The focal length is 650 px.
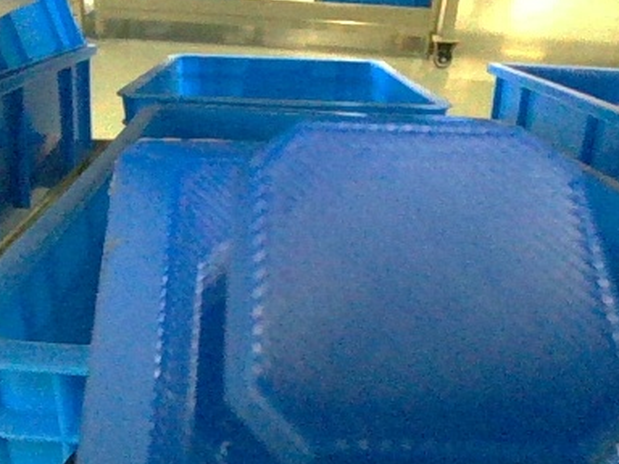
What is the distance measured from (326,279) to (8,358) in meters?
0.146

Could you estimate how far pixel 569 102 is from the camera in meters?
0.765

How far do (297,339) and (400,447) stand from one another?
0.013m

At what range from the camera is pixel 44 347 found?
18.8 centimetres

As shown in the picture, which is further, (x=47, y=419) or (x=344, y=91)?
(x=344, y=91)

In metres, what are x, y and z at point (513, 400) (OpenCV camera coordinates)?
(0.019, 0.016, 0.061)

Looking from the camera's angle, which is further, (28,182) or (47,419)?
(28,182)

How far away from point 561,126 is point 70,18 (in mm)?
660

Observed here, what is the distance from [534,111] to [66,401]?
2.661 feet

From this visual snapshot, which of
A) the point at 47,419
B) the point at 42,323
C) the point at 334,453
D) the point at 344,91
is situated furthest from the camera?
the point at 344,91

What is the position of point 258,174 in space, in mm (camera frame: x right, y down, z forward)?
(-6, -6, 72)

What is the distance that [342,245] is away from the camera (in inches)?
2.70

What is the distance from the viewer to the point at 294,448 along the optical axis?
5.8 cm

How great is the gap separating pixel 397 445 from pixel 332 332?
0.039 feet

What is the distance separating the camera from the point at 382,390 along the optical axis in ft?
0.199

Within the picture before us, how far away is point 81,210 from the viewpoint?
12.36 inches

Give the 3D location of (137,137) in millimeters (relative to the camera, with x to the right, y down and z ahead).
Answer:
(-134, -74, 502)

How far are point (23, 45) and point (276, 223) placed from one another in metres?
0.740

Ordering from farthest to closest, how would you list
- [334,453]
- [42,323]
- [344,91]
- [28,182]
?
[344,91]
[28,182]
[42,323]
[334,453]

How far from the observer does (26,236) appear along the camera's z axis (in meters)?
0.281

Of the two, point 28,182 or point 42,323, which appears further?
point 28,182

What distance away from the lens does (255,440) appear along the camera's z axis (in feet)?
0.233

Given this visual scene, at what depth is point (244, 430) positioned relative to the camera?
2.85 inches
